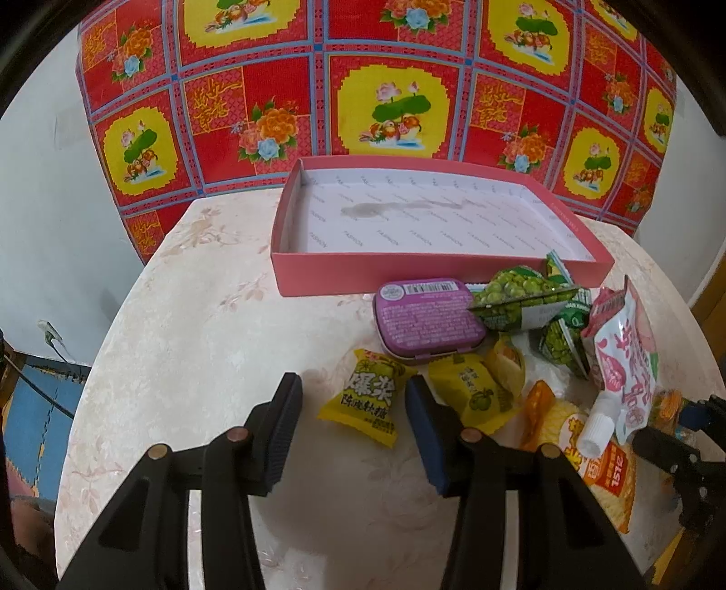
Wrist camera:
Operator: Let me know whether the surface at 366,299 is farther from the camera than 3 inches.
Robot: Yep
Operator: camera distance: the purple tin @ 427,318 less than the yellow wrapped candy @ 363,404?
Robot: Nope
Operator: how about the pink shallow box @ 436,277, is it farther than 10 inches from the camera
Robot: Nope
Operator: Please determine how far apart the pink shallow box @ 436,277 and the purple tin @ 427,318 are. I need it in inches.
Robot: 1.4 inches
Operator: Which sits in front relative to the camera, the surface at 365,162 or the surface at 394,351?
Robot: The surface at 394,351
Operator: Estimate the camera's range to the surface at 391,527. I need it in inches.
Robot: 3.3 inches
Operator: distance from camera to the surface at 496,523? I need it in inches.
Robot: 1.6 inches
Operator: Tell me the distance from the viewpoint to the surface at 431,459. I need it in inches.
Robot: 3.0 inches
